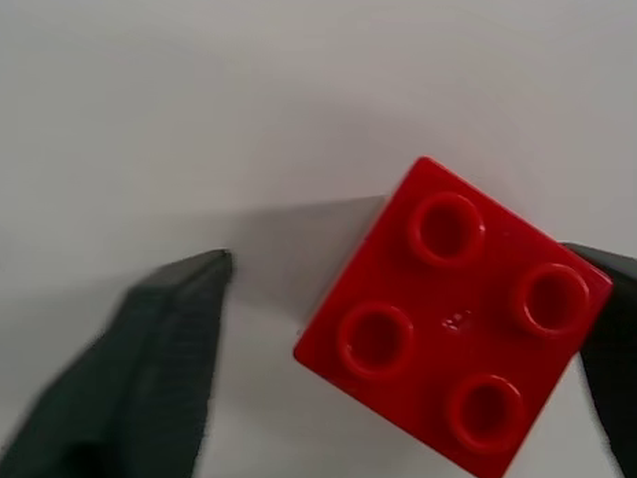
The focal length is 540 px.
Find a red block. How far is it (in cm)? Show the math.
Position in the image: (456, 316)
Edge pixels: (390, 422), (522, 220)
Apparent size = sqrt((522 - 390)^2 + (422 - 220)^2) = 241 px
Actual size ≈ 3.8 cm
Distance from the camera = focal length * actual size / apparent size = 540 * 3.8 / 241 = 8.5 cm
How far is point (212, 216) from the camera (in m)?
0.114
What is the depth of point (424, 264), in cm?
8.4
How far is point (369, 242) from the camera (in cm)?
8.5
